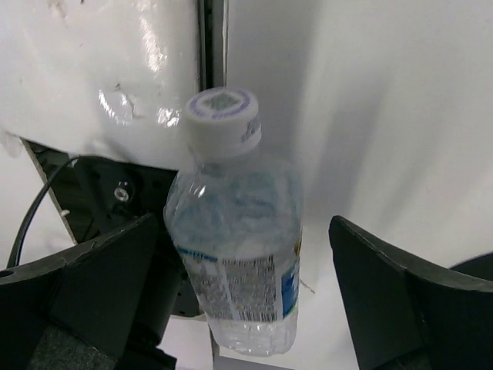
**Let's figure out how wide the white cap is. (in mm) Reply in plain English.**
Looks like 28 millimeters.

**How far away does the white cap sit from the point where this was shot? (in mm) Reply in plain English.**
Around 112 millimeters.

